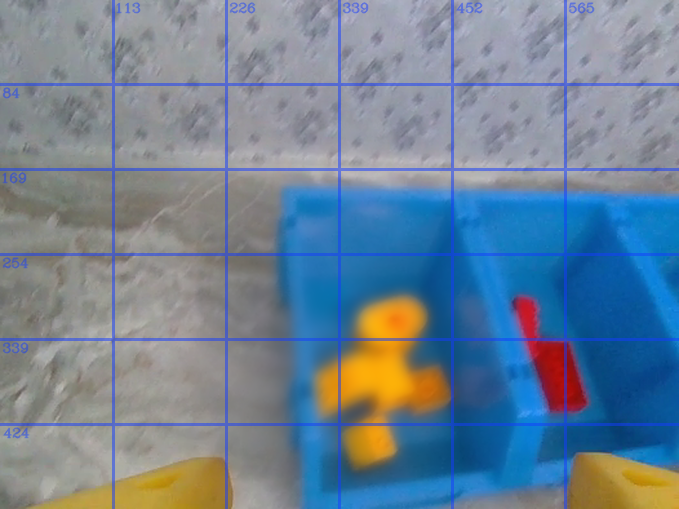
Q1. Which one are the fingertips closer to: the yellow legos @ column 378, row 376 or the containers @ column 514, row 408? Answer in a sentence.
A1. Of the yellow legos @ column 378, row 376 and the containers @ column 514, row 408, the one with less distance to the fingertips is the containers.

